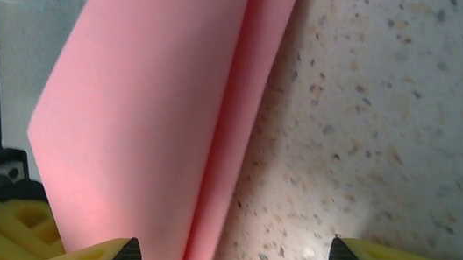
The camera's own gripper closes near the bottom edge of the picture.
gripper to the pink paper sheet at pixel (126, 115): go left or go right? Relative to the gripper, the pink paper sheet at pixel (126, 115) is on the left.
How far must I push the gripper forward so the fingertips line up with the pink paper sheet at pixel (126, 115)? Along the gripper's pointing direction, the pink paper sheet at pixel (126, 115) lies ahead of the fingertips by 20 millimeters.
